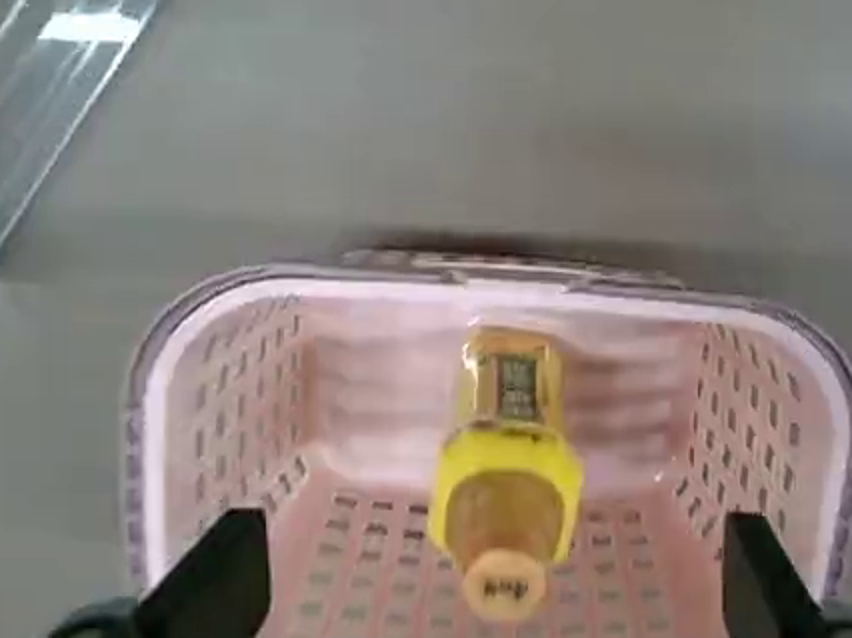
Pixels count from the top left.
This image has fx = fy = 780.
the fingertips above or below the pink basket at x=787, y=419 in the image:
below
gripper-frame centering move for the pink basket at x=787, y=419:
118 mm to the right / 43 mm down
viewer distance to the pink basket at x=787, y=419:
356 mm
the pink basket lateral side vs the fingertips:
right
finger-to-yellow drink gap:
157 mm
